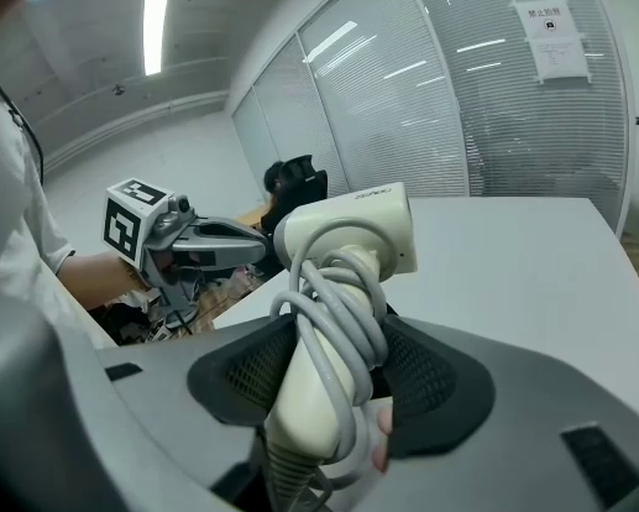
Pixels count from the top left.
Looking through the camera, the spot at pixel [475, 121] is about 0.686 meters away.
The depth of the spot at pixel [363, 320] is 0.081 meters.
The distance from the camera to the spot at pixel [448, 293] is 0.330 meters.
From the viewpoint of this photo, the spot at pixel [211, 82] is 2.207 meters away.
Comparing the spot at pixel [439, 273] and the spot at pixel [241, 189], the more distant object is the spot at pixel [241, 189].
